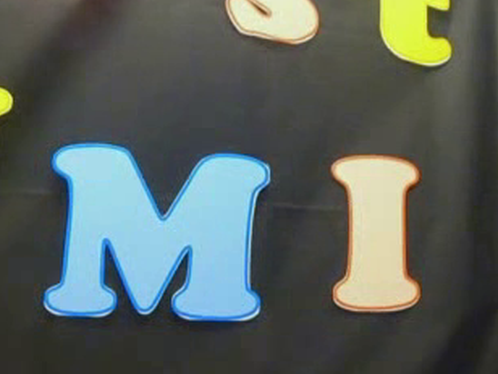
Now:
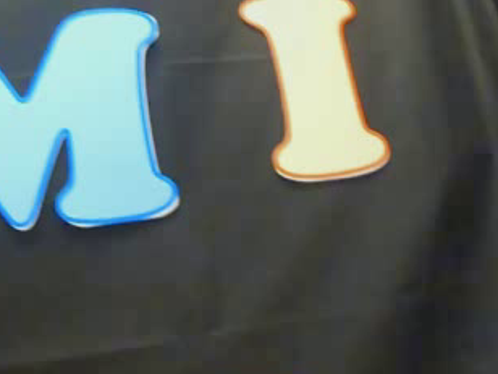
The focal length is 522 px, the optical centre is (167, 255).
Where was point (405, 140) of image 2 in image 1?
[433, 286]
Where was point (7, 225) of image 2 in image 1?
[132, 309]
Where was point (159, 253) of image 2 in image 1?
[236, 345]
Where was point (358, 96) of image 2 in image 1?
[406, 250]
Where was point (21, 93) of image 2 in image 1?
[162, 212]
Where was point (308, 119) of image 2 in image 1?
[365, 263]
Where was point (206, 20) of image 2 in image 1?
[305, 171]
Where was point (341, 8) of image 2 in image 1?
[409, 175]
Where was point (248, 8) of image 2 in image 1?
[338, 167]
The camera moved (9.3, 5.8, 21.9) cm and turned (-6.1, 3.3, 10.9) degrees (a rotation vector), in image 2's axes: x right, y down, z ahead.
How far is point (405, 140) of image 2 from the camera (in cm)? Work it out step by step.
In image 1: (433, 286)
Lens distortion: too large to triangulate
Estimated depth ≈ 63.4 cm
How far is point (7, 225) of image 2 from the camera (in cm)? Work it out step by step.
In image 1: (132, 309)
Lens distortion: too large to triangulate
Estimated depth ≈ 56.4 cm
